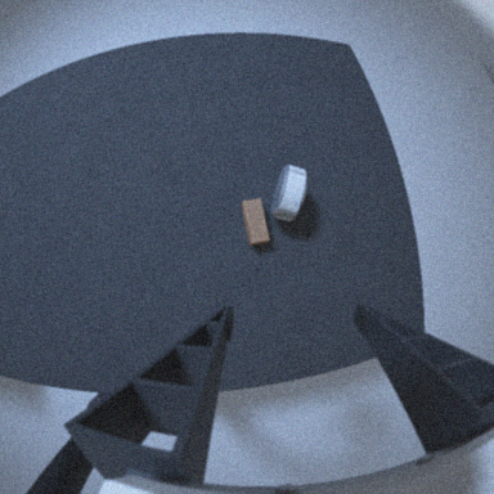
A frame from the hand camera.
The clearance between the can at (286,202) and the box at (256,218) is 1.2 centimeters.
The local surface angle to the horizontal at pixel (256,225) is 0°.
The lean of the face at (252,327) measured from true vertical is 90°.
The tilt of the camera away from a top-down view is 9°.
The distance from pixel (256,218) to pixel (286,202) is 5.9 centimeters.
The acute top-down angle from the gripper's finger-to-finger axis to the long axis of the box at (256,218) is 78°.
